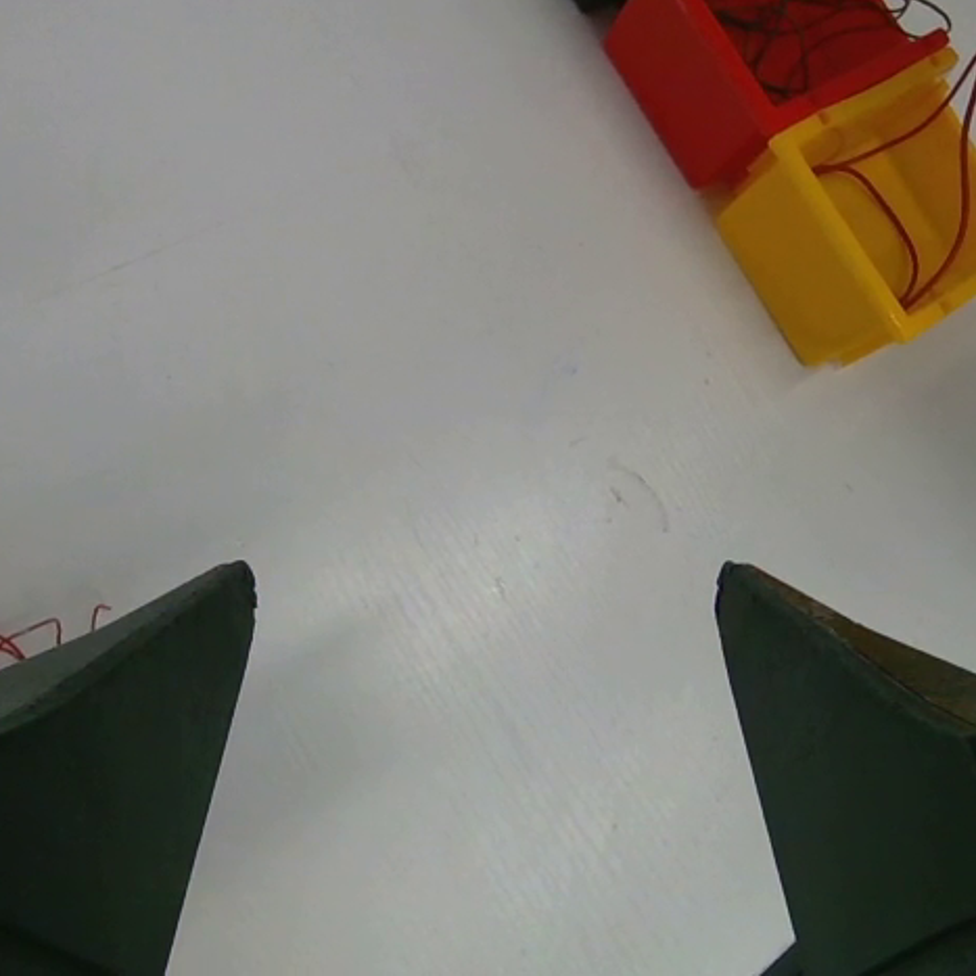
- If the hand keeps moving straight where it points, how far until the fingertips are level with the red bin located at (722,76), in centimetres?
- Still 32.8 cm.
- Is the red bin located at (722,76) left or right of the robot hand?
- Easy: right.
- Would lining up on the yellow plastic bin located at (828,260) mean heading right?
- Yes
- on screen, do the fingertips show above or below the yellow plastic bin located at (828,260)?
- In the image, the fingertips are below the yellow plastic bin located at (828,260).
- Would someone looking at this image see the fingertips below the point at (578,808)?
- No.
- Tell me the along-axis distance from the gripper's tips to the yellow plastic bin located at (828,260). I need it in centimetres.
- 26.1 cm along the approach axis.
